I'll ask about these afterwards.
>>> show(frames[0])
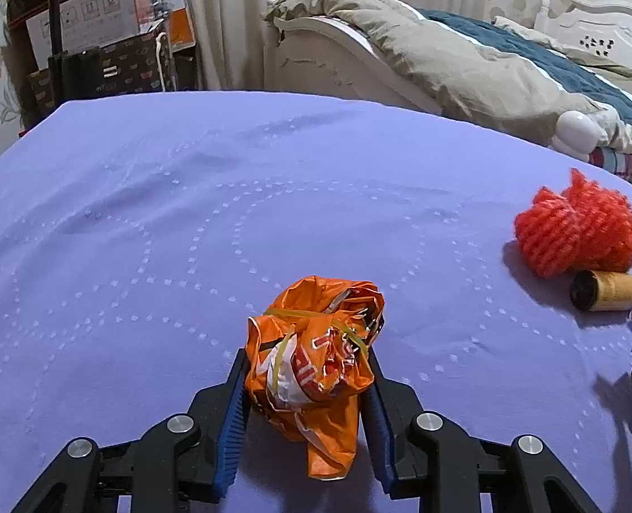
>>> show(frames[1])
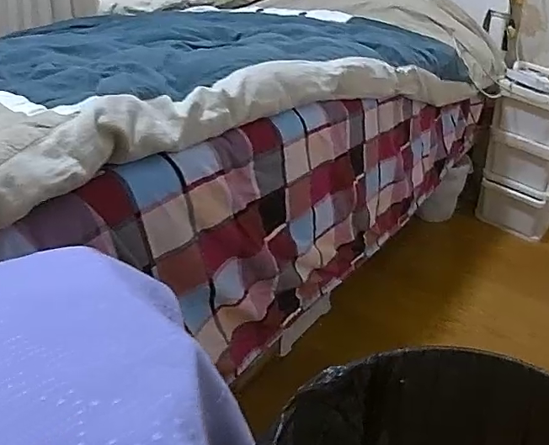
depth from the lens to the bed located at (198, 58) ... 72.2 centimetres
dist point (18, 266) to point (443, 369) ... 30.1 centimetres
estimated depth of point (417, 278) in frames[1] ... 143.5 centimetres
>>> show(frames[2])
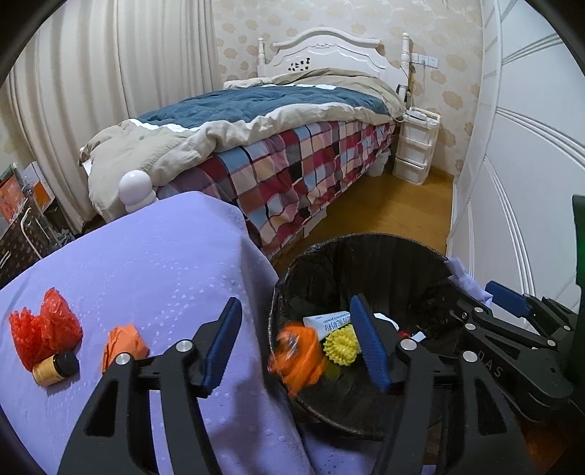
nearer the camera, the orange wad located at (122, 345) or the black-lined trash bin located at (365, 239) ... the orange wad
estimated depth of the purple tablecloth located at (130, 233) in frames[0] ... 17.8 centimetres
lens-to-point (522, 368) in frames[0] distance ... 13.4 centimetres
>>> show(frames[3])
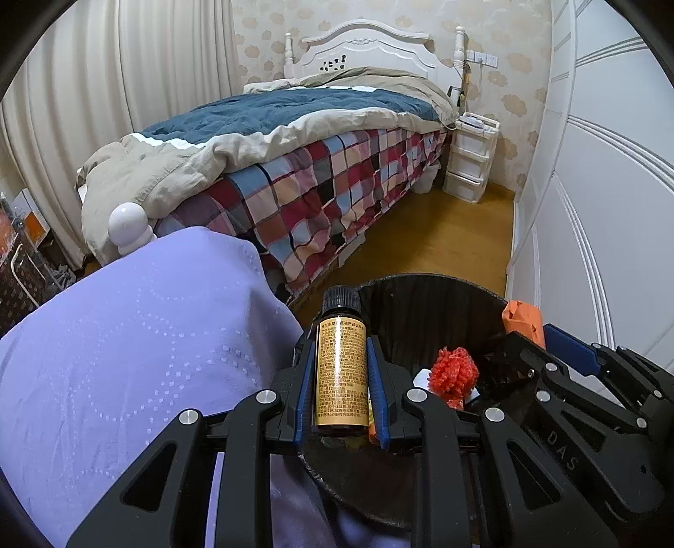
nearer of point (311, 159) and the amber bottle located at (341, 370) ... the amber bottle located at (341, 370)
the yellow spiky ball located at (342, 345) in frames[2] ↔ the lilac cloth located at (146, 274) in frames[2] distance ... 25.6 centimetres
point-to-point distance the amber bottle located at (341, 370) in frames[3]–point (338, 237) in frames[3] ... 66.1 centimetres
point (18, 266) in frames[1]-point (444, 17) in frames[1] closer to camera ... point (18, 266) in frames[1]
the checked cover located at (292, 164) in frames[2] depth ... 62.7 centimetres
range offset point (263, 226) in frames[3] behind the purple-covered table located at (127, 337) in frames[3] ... 32.8 centimetres
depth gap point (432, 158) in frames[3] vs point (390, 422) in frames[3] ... 121.7 centimetres
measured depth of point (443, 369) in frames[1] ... 34.7 centimetres
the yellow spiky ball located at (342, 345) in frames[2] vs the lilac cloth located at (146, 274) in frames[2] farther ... the yellow spiky ball
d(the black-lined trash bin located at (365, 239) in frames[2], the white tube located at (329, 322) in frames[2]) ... 13.0 centimetres
